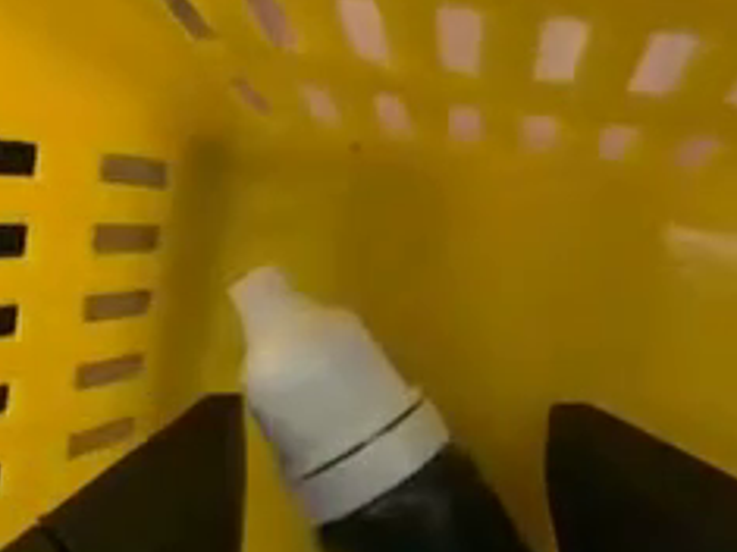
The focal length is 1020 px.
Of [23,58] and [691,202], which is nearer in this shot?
[23,58]

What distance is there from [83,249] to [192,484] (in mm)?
28

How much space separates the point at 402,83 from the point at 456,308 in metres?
0.03

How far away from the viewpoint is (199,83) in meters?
0.09

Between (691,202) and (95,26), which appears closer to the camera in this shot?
(95,26)

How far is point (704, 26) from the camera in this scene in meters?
0.07

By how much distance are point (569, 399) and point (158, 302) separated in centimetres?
4.6

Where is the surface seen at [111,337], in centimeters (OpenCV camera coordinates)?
(-2.7, 0.6, 10.6)

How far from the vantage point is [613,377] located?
107mm

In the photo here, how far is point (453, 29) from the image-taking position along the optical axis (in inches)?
2.82

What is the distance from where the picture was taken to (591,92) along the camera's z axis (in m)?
0.08

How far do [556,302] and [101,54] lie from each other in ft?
0.17

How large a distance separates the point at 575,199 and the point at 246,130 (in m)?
0.04

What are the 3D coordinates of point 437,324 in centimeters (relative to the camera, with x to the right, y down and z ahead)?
(0.7, 0.5, 10.9)

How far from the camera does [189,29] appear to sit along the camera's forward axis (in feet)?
0.26

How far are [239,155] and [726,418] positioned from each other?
58 mm

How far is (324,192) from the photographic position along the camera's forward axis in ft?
0.36

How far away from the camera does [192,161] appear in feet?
0.36

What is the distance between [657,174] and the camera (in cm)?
10.2

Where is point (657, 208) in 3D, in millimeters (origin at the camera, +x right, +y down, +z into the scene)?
(29, -7, 105)
